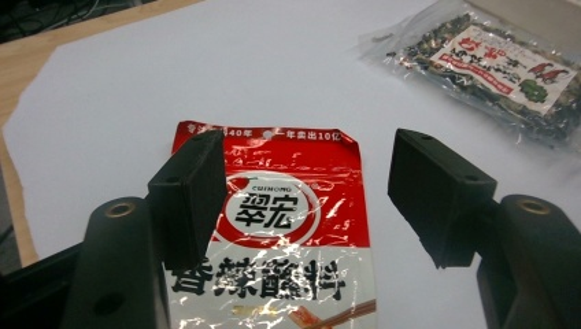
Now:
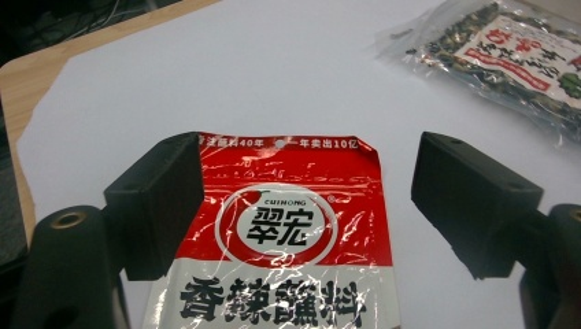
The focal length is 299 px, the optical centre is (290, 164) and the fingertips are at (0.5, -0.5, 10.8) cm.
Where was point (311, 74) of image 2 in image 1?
[298, 71]
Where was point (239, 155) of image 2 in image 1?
[228, 144]
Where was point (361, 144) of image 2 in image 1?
[343, 136]
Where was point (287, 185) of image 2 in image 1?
[273, 173]
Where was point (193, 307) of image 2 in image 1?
[184, 283]
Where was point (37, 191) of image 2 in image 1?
[26, 175]
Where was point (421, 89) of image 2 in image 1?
[399, 89]
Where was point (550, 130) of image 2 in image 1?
[511, 129]
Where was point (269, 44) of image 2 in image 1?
[257, 41]
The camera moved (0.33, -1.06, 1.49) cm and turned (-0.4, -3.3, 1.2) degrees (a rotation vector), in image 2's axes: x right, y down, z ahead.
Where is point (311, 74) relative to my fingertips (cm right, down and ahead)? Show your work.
In image 1: (298, 71)
Lens distortion: small
Without the rotation = (298, 71) rotated by (0.4, 3.3, -1.2) degrees = (313, 68)
Disparity in y = 68 − 74 = -6 px, too small to triangulate
Estimated depth ≈ 30.8 cm
Right of the camera = (x − centre x) × depth ÷ focal length = (311 − 290) × 30.8 ÷ 299 = 2.2 cm
Down from the camera = (y − centre y) × depth ÷ focal length = (74 − 164) × 30.8 ÷ 299 = -9.3 cm
From the fingertips = (right, down, depth) − fingertips = (2.2, -9.3, 30.8) − (0.5, -0.5, 10.8) = (1.7, -8.8, 20.0) cm
Is that point where the fingertips would close? no
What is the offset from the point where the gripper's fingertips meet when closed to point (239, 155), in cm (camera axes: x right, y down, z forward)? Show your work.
In image 1: (228, 144)
Lens distortion: small
Without the rotation = (228, 144) rotated by (0.4, 3.3, -1.2) degrees = (245, 143)
Disparity in y = 143 − 155 = -12 px
Pixels from centre = 143 − 164 = -21 px
Depth = (focal length × move down − pixels from centre × move ahead) ÷ disparity = (299 × (-1.06) − (-21) × 1.49) ÷ (-12) = (-316.94 − (-31.29)) ÷ (-12) = -285.65 ÷ (-12) = 23.8 cm
Right of the camera = (x − centre x) × depth ÷ focal length = (239 − 290) × 23.8 ÷ 299 = -4.1 cm
Down from the camera = (y − centre y) × depth ÷ focal length = (155 − 164) × 23.8 ÷ 299 = -0.7 cm
From the fingertips = (right, down, depth) − fingertips = (-4.1, -0.7, 23.8) − (0.5, -0.5, 10.8) = (-4.6, -0.2, 13.0) cm
Is that point where the fingertips would close? no
